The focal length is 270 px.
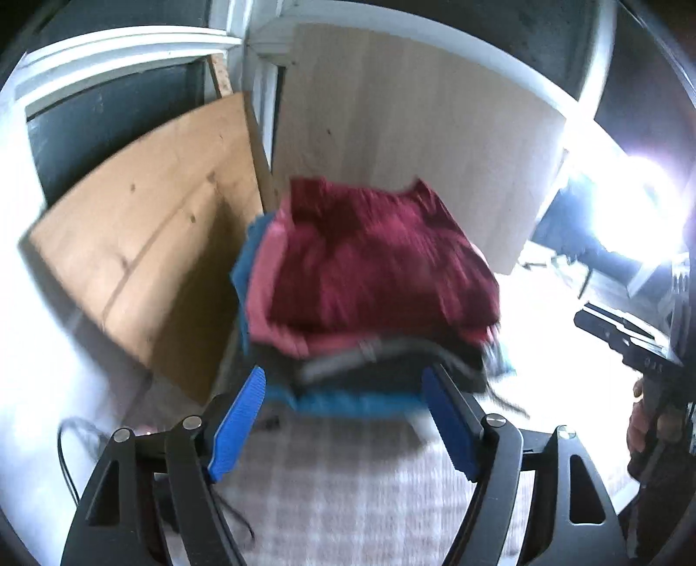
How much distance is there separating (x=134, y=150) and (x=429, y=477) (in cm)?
47.9

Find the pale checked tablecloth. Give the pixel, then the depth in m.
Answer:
[348, 487], 0.248 m

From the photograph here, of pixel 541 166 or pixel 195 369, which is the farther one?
pixel 541 166

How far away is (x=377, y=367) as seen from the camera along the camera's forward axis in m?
0.22

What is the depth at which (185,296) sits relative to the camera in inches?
10.32

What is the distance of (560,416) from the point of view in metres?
0.33

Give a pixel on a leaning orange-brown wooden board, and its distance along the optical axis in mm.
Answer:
(144, 243), 195 mm

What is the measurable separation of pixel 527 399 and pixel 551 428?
80mm

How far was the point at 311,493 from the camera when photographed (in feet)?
0.78

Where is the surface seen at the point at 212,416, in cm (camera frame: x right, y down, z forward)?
(-4.2, 3.9, 7.1)

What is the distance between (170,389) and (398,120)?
0.53 m

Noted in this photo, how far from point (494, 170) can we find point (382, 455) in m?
0.50

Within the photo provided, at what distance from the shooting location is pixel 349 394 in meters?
0.23

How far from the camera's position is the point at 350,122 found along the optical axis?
1.258 ft

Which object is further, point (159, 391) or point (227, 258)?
point (227, 258)

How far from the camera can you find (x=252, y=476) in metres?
0.24

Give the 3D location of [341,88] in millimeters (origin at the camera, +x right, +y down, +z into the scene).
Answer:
(-6, -334, 348)

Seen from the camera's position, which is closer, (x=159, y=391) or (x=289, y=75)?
(x=159, y=391)

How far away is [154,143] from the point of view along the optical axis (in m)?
0.19
